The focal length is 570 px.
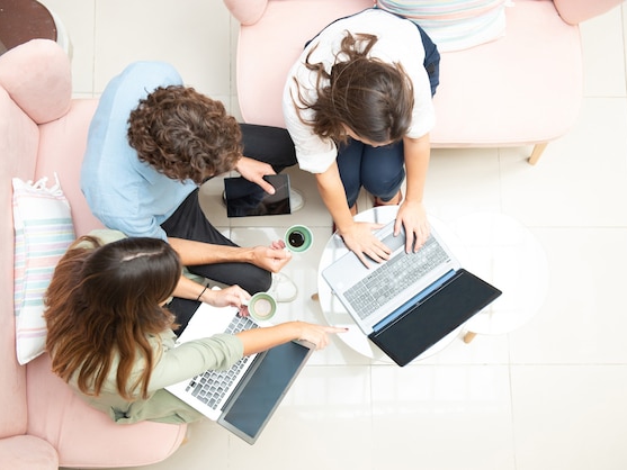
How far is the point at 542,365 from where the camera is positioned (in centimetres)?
217

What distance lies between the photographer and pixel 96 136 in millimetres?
1481

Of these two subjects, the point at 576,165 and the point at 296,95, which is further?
the point at 576,165

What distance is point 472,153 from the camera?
2.31 m

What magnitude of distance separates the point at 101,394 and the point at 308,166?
84cm

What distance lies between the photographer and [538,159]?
2.26 m

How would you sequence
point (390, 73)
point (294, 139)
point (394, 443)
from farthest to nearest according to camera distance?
1. point (394, 443)
2. point (294, 139)
3. point (390, 73)

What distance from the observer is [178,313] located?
1.77 metres

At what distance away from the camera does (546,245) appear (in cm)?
225

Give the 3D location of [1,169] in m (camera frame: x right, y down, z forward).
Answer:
(-0.86, -0.18, 1.56)

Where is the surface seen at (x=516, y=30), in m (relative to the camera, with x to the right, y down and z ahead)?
(0.69, -0.70, 1.94)

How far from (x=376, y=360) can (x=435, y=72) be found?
1069 mm

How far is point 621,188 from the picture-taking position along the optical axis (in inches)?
90.3

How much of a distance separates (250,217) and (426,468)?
116 cm

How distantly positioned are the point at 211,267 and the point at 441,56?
3.43ft

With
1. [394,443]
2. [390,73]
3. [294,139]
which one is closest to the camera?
[390,73]

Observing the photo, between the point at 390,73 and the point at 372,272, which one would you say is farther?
the point at 372,272

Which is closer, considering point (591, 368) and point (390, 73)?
point (390, 73)

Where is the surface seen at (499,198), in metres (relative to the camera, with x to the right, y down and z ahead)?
(0.75, -0.15, 2.28)

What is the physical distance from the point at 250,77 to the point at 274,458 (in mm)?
1381

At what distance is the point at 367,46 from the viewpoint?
1429 millimetres

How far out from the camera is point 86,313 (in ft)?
3.93

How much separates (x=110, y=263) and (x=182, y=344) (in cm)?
40
